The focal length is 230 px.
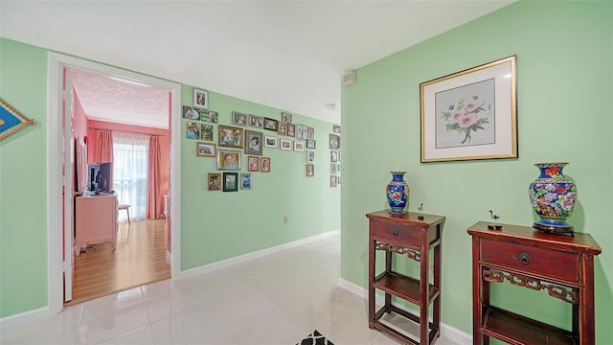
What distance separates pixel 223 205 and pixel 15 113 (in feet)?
6.27

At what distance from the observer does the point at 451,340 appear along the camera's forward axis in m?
1.64

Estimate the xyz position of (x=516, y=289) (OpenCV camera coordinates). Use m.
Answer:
(1.30, 0.72, 1.40)

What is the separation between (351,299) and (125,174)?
19.6 ft

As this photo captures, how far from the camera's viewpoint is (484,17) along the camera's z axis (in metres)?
1.52

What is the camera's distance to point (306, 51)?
195 cm

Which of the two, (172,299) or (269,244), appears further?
(269,244)

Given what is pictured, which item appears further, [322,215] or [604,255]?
[322,215]

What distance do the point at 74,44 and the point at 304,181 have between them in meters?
3.04

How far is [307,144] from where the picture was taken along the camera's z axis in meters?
3.95

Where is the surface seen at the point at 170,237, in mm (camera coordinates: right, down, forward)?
(-1621, 773, 2709)

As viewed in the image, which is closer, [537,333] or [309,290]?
[537,333]

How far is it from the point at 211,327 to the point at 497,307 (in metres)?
2.02

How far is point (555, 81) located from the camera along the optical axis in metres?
1.29

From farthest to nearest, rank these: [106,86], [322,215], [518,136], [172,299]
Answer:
[322,215]
[106,86]
[172,299]
[518,136]

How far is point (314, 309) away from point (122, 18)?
2.66m

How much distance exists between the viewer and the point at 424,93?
70.9 inches

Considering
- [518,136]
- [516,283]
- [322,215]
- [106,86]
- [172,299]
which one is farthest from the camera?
[322,215]

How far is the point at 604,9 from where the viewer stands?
1.17 metres

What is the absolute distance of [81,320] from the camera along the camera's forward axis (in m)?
1.83

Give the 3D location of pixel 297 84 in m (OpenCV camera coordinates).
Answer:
(-0.11, -1.03, 2.67)

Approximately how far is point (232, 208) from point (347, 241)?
62.8 inches

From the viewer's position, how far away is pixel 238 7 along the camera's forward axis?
4.77 ft
